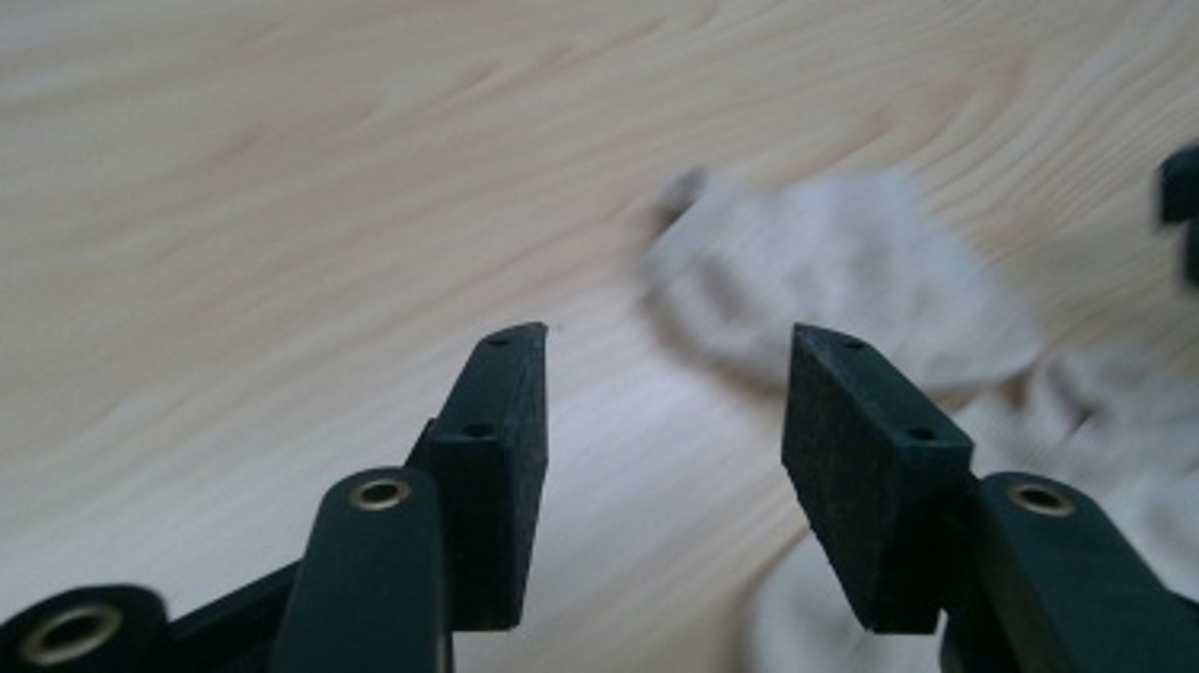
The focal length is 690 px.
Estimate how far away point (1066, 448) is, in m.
0.20
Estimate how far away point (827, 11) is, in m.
0.34
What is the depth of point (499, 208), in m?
0.23
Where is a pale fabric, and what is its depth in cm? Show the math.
Pixel: (821, 253)
Opposite edges: (648, 279), (993, 279)
Span in the image = 993 − 648 = 345 px
Real span ≈ 11.9 cm
Depth = focal length × real span / span in the image = 690 × 11.9 / 345 = 23.8 cm
